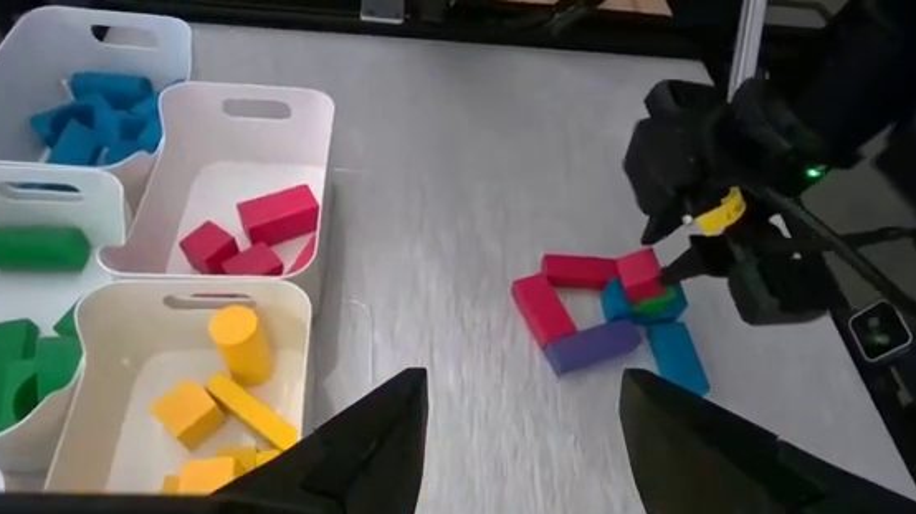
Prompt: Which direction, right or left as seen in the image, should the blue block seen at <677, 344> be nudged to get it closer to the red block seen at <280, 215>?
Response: left

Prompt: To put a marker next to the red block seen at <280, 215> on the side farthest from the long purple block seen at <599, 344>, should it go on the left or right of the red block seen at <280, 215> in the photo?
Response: left

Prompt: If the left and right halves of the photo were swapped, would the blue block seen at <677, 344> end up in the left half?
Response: yes

